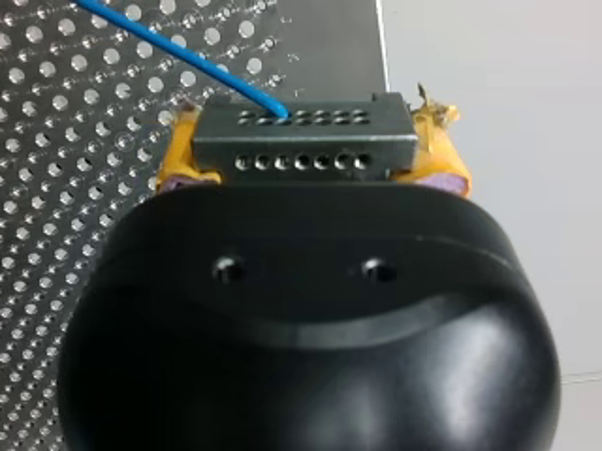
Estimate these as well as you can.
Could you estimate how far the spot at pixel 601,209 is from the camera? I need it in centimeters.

Roughly 37.8 centimeters.

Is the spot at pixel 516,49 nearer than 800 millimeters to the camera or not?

Yep.

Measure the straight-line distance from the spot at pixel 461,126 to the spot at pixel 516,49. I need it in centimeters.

Roughly 5.2 centimeters in a straight line.

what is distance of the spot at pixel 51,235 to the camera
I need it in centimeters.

It's roughly 38.5 centimeters from the lens.

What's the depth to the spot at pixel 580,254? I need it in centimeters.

Somewhere near 39.4 centimeters.

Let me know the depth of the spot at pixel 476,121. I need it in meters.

I'd say 0.350 meters.

